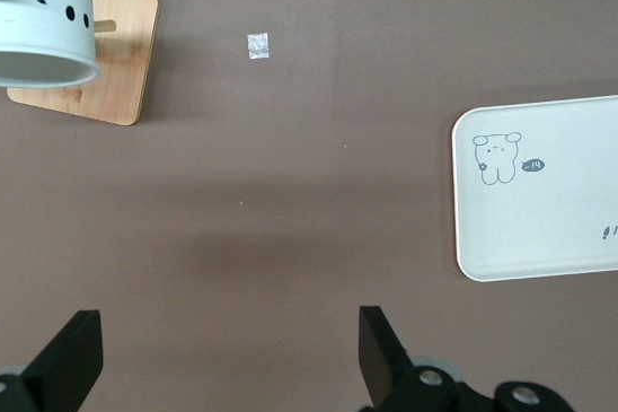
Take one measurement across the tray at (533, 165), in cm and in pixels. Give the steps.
Real size ~ 21.9 cm
Edge pixels: (534, 104), (541, 275)
Apparent size = sqrt((541 - 534)**2 + (275 - 104)**2) = 171 px
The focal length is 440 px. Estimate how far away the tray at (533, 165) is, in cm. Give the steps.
Depth = focal length * real size / apparent size = 440 * 21.9 / 171 = 56.4 cm
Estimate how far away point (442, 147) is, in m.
0.54
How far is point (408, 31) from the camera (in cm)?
52.3
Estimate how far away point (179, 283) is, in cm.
56.1
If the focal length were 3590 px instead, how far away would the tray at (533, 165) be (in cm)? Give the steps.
Depth = focal length * real size / apparent size = 3590 * 21.9 / 171 = 459.8 cm
